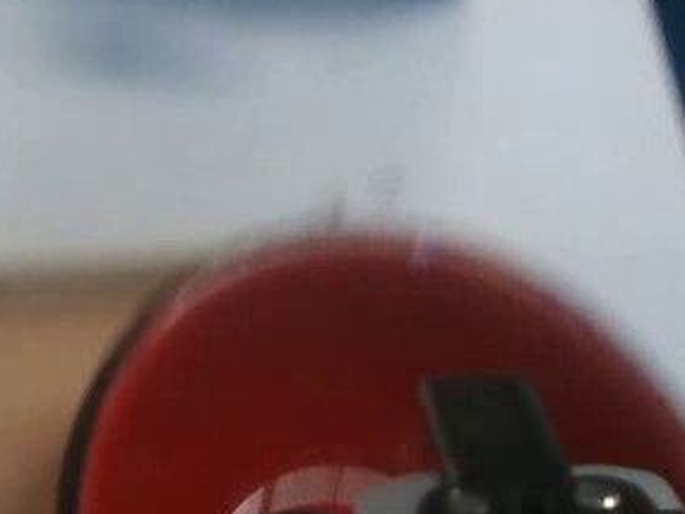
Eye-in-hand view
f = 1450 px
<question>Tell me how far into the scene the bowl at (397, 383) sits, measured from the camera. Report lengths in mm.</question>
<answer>357mm</answer>
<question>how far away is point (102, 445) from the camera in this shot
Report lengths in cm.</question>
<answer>30.4cm</answer>
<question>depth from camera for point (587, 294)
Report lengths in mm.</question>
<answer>445mm</answer>
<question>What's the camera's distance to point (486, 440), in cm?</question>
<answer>16.0cm</answer>
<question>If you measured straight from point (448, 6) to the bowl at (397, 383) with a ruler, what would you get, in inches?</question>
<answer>7.3in</answer>
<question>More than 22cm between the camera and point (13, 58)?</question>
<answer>Yes</answer>
